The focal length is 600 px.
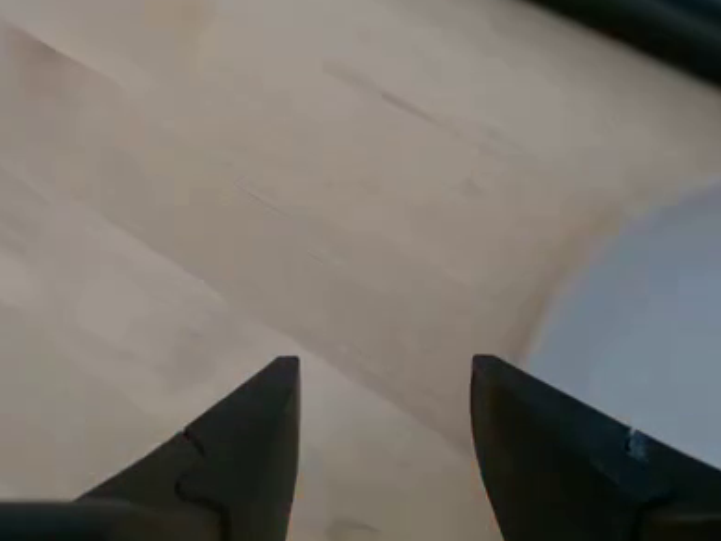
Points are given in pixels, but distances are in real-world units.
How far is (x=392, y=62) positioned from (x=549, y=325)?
114 mm

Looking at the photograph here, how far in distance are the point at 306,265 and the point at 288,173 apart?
0.120 ft

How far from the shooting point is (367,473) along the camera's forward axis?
18.8cm

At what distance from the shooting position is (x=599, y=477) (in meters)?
0.066

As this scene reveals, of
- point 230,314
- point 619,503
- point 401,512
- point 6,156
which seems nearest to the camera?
point 619,503

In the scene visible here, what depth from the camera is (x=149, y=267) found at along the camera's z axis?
21.0cm

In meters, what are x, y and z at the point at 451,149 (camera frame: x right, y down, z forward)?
(0.032, -0.044, 0.219)

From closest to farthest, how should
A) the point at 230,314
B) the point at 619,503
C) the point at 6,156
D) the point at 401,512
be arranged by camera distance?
the point at 619,503 → the point at 401,512 → the point at 230,314 → the point at 6,156

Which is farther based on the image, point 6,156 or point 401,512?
point 6,156

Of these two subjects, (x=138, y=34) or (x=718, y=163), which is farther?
(x=138, y=34)

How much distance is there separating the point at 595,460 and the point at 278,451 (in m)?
0.039

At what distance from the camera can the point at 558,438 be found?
2.93 inches

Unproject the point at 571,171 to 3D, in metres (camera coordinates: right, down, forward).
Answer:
(0.074, -0.035, 0.215)

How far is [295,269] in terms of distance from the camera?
20.8 centimetres

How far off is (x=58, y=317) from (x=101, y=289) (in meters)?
0.018

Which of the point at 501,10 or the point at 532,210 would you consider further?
the point at 501,10

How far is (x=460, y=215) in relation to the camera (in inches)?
8.34

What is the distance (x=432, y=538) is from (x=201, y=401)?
0.278ft

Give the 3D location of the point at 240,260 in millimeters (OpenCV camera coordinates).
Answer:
(-43, -4, 210)

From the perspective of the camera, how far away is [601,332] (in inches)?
7.82

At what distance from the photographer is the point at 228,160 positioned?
8.72 inches

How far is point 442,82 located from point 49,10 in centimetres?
16.8

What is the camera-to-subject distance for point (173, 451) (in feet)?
0.220
